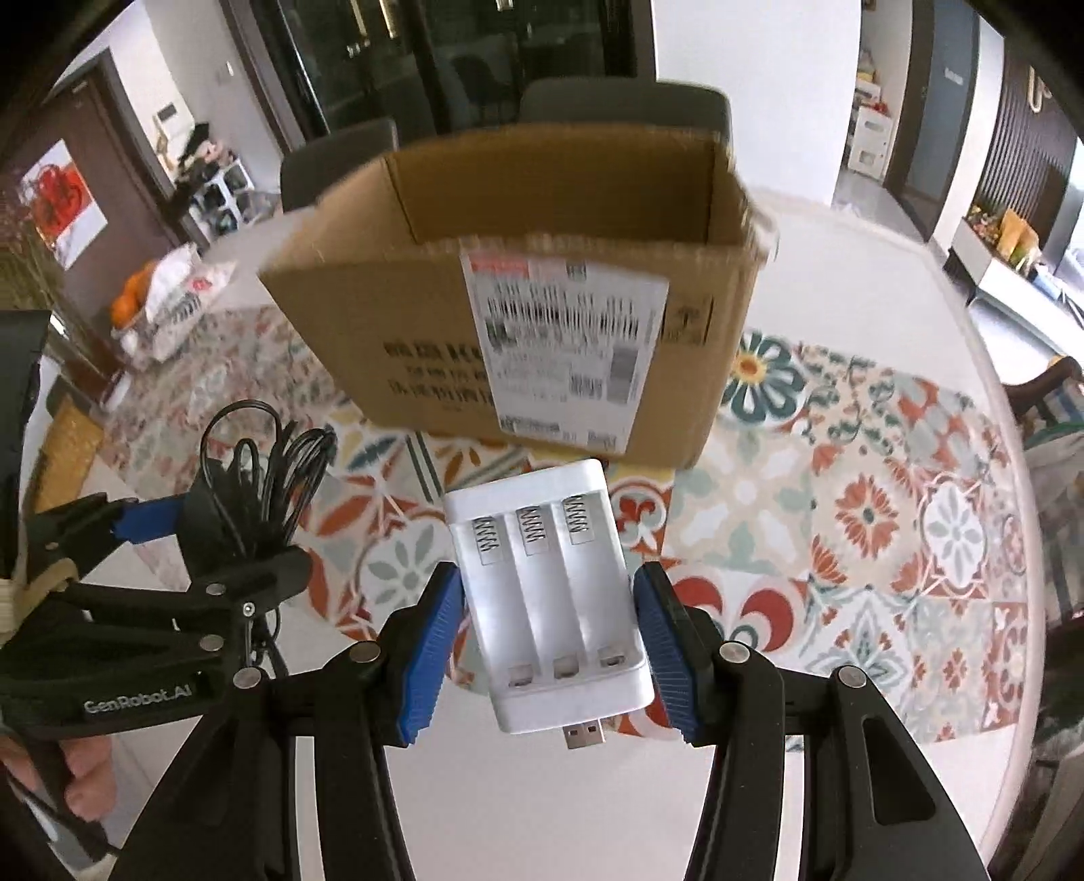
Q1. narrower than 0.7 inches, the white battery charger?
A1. no

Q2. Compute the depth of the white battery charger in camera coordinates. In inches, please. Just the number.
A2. 4.5

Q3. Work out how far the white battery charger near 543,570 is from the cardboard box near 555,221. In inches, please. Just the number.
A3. 9.8

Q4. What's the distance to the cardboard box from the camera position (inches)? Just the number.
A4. 10.2

